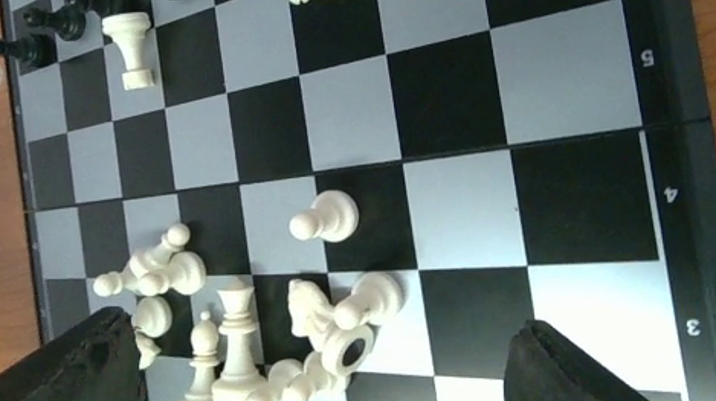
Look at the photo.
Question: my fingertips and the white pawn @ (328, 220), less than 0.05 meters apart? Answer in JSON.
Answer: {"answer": false}

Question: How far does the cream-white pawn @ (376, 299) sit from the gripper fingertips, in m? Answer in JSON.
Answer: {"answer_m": 0.082}

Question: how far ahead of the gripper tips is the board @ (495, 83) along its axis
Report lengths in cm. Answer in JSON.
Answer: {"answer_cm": 8.2}

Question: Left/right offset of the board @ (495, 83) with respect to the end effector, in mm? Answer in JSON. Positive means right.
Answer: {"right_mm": 45}

